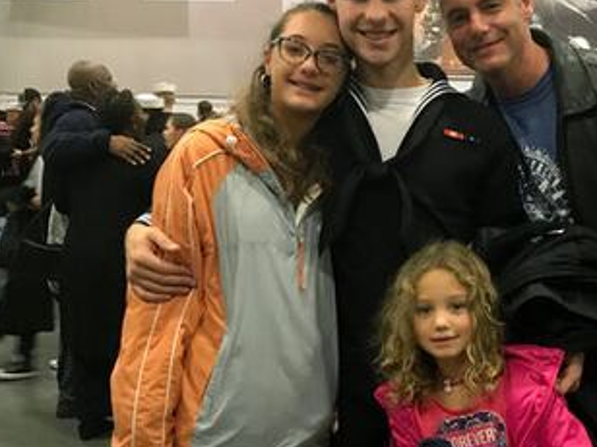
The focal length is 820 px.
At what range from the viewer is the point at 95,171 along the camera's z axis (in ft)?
13.7

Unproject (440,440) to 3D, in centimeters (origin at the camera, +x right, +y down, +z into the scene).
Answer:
(27, 41, 153)

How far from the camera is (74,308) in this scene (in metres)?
4.23

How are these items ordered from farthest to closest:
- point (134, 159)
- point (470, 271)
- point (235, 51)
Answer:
point (235, 51) → point (134, 159) → point (470, 271)

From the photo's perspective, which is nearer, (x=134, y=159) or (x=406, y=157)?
(x=406, y=157)

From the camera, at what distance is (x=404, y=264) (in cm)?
159

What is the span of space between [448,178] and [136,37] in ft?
23.2

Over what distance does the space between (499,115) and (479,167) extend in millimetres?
199

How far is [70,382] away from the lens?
4.66 metres

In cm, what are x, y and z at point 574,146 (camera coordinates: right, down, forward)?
(56, -16, 163)

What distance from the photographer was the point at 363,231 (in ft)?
5.31

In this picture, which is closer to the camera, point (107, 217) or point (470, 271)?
point (470, 271)

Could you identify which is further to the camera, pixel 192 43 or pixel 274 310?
pixel 192 43

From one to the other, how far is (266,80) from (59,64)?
23.2 feet

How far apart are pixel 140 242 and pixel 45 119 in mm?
3711

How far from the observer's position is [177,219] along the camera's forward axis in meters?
1.62

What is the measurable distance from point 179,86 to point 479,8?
6.89 meters

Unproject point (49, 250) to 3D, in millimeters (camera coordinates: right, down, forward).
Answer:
(-1302, 144, 4553)

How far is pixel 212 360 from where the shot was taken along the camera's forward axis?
1.65 meters

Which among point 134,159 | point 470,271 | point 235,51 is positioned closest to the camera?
point 470,271

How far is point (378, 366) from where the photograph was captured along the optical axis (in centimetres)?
162

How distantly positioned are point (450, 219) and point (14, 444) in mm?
3420

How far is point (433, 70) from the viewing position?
5.73 ft
